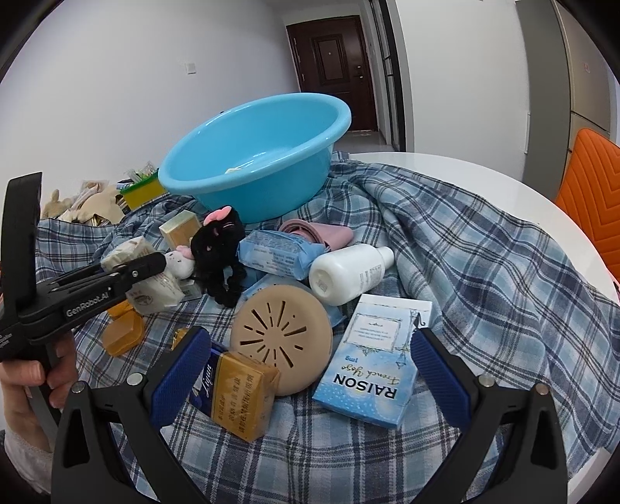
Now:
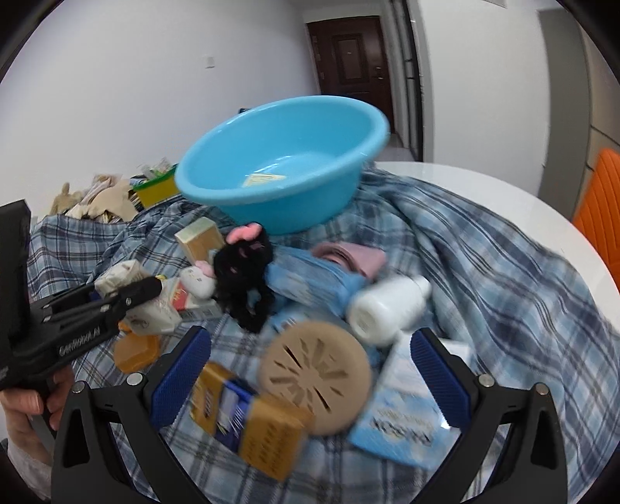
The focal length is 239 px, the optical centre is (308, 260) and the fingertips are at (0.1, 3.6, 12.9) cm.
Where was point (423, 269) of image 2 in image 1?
[388, 241]
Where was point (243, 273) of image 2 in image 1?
[216, 250]
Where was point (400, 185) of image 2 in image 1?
[369, 170]
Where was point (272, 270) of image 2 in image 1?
[242, 246]
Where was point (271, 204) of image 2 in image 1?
[242, 189]
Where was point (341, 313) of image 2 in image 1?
[304, 278]
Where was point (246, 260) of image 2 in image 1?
[218, 238]
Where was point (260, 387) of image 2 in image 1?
[231, 348]
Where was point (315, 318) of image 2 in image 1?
[280, 284]
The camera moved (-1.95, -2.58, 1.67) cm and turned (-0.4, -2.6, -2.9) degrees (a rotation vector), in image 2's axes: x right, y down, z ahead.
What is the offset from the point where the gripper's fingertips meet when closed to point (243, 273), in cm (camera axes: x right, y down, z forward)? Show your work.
In image 1: (216, 250)
Lens distortion: small
Corrected for the turn = (216, 250) rotated by (0.4, 2.6, 2.9) degrees = (229, 244)
Parallax in y = 244 − 273 = -29 px
Pixels from centre = 244 − 260 = -16 px
Depth = (focal length × move down − pixels from centre × move ahead) / parallax = (239 × (-2.58) − (-16) × 1.67) / (-29) = (-616.62 − (-26.72)) / (-29) = -589.9 / (-29) = 20.3 cm
Right of the camera ≈ -5.7 cm
Down from the camera ≈ 1.1 cm
Offset = (right, down, depth) − fingertips = (-5.7, 1.1, 20.3) − (0.1, 3.6, 12.9) = (-5.8, -2.5, 7.4) cm
Would the fingertips close on that exact spot? no
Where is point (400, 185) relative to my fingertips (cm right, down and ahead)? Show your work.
In image 1: (369, 170)
Lens distortion: too large to triangulate
Depth by eye ≈ 31.3 cm
Right of the camera ≈ 13.2 cm
Down from the camera ≈ -10.8 cm
Offset = (right, down, depth) − fingertips = (13.2, -10.8, 31.3) − (0.1, 3.6, 12.9) = (13.1, -14.4, 18.4) cm
Would the fingertips close on that exact spot? no
